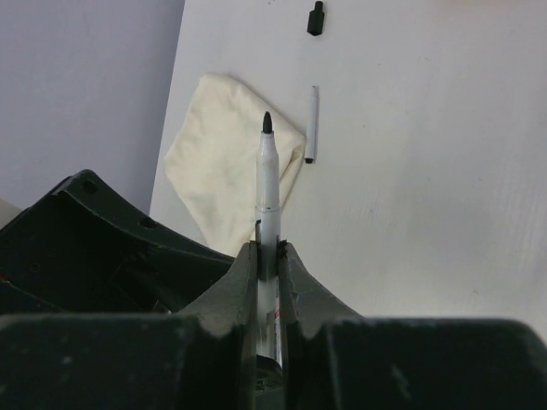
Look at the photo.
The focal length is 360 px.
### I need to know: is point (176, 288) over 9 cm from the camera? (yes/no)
Yes

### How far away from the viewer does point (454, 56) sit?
About 28.3 cm

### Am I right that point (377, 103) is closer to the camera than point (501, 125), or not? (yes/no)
No

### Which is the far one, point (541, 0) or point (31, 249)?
Point (541, 0)

